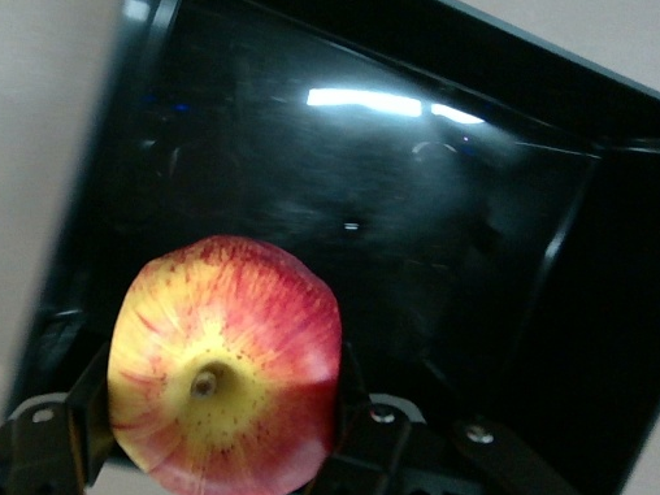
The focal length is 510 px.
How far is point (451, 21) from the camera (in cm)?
22.1
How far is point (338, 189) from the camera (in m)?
0.321
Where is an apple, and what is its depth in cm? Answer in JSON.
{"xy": [225, 355], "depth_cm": 13.1}
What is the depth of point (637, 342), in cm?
29.1
